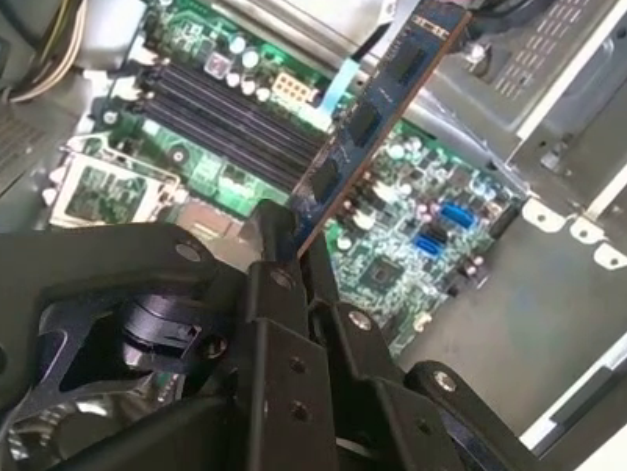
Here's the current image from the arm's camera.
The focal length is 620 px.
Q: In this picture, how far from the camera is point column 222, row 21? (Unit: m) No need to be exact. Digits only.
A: 0.33
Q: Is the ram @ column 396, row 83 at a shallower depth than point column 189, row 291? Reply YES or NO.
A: NO.
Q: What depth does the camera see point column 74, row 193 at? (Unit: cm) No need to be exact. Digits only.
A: 36
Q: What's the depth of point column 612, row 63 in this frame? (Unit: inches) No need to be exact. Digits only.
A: 14
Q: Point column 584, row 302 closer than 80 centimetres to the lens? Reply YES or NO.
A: YES.
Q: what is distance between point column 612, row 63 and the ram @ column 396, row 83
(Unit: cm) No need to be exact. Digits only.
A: 28
